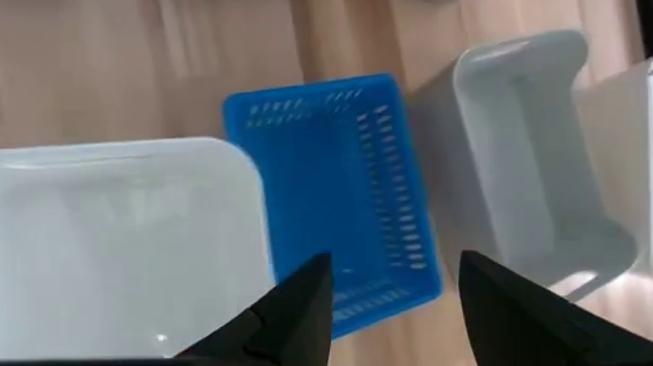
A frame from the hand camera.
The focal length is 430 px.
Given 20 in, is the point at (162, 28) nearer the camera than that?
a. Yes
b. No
a
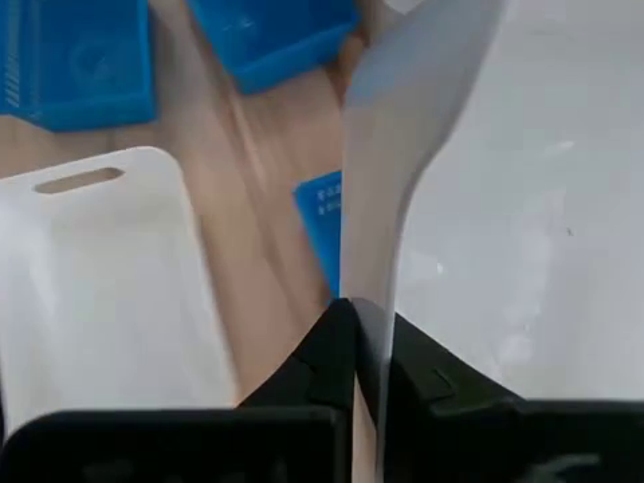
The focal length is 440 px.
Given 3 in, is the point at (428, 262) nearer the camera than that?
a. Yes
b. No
b
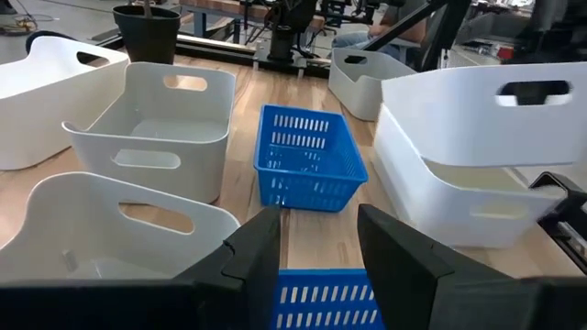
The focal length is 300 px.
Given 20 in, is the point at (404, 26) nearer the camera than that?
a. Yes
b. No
b
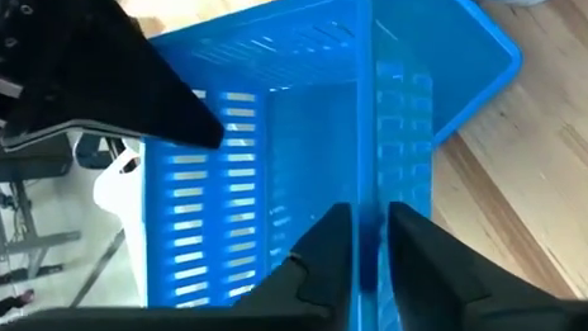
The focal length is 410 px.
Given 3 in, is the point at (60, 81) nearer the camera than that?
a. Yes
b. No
b
